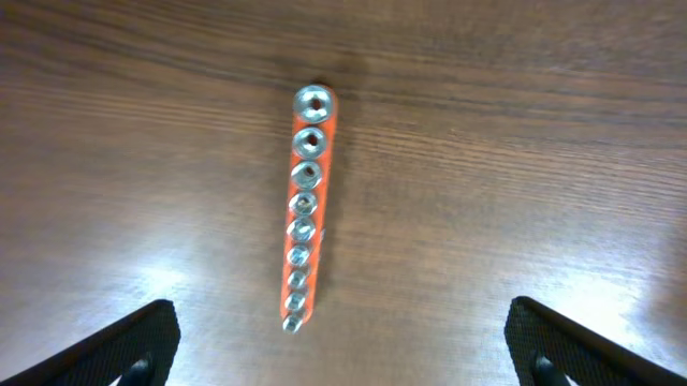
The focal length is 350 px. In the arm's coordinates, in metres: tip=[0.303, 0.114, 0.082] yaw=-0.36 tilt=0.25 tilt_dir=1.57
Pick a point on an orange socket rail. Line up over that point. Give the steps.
Orange socket rail: pixel (316, 106)
Going straight down, the gripper lands at: (357, 222)
Offset right in the picture ≈ -0.018 m
Offset up in the picture ≈ 0.057 m
Picture right, in the arm's axes = (cos(yaw), sin(yaw)) = (cos(-0.36), sin(-0.36)) = (0.936, -0.352)
Picture up, in the arm's axes = (-sin(yaw), cos(yaw)) = (0.352, 0.936)
Move = offset right × picture right + offset up × picture up = -0.018 × (0.936, -0.352) + 0.057 × (0.352, 0.936) = (0.003, 0.060) m
New position = tip + move = (0.303, 0.114) + (0.003, 0.060) = (0.306, 0.174) m
Distance to move = √(0.003² + 0.060²) = 0.060 m
Already lined up (within 0.02 m)? 0.060 ≥ 0.02, so no
